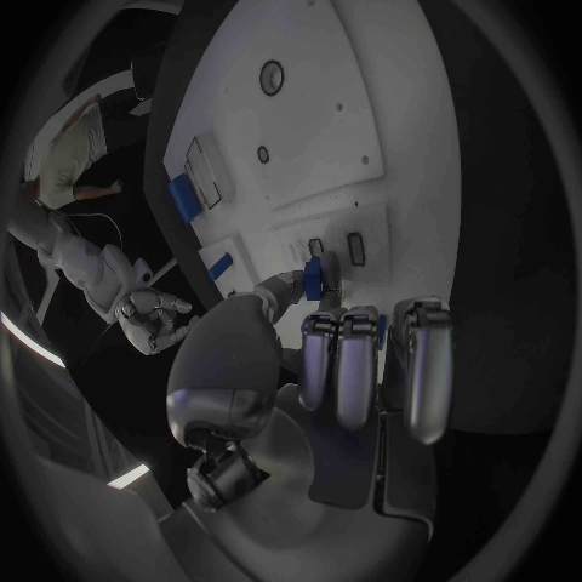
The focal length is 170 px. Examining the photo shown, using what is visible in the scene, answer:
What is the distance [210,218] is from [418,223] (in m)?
0.264

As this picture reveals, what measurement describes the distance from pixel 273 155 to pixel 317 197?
45 millimetres

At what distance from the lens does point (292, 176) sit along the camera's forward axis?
0.384 ft

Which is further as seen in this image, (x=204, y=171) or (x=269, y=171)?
(x=204, y=171)

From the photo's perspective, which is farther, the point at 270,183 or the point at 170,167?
the point at 170,167

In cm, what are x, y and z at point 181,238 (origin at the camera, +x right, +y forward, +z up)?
(-29.4, 36.9, 11.4)

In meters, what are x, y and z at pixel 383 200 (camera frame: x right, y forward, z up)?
(0.063, 0.097, 0.051)

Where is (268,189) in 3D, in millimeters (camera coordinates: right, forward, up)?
(-22, 138, 74)

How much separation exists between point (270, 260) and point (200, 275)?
12.38 inches

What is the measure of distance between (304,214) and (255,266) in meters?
0.113

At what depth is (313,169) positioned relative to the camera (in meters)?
0.105

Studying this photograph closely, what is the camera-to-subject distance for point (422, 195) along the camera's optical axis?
0.258 ft

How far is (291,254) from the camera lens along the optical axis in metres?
0.166

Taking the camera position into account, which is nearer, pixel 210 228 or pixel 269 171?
pixel 269 171

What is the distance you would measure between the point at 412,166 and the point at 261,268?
0.195 m

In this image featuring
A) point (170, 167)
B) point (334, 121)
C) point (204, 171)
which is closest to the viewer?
point (334, 121)

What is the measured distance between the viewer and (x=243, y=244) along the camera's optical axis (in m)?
0.217

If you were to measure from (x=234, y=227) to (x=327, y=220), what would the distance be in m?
0.138

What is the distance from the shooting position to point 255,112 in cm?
9.9

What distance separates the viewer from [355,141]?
0.261 ft

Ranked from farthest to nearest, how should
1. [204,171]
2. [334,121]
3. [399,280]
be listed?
[204,171] > [399,280] > [334,121]

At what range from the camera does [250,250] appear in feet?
0.709

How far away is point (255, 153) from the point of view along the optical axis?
0.122 metres
